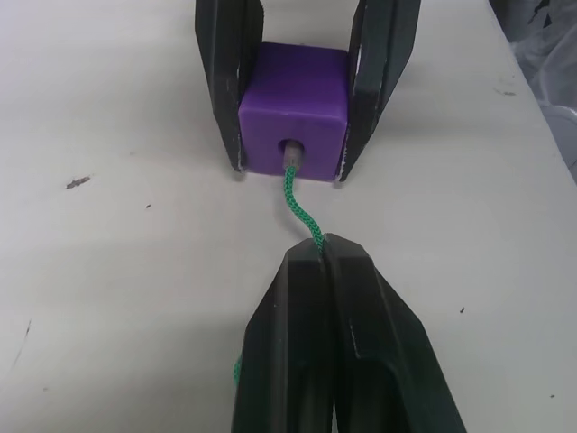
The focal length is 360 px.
Q: Compute the depth of the spot at pixel (116,343) in camera coordinates.
A: The depth is 0.090 m.
Q: Compute the depth of the spot at pixel (218,112) in camera coordinates.
A: The depth is 0.097 m.
Q: Compute the depth of the spot at pixel (281,281) in camera coordinates.
A: The depth is 0.073 m.
Q: Compute the depth of the spot at pixel (195,175) in camera coordinates.
A: The depth is 0.113 m.
Q: Compute the depth of the spot at pixel (352,192) in camera coordinates.
A: The depth is 0.111 m.
Q: Compute the depth of the spot at pixel (406,54) in camera coordinates.
A: The depth is 0.089 m.
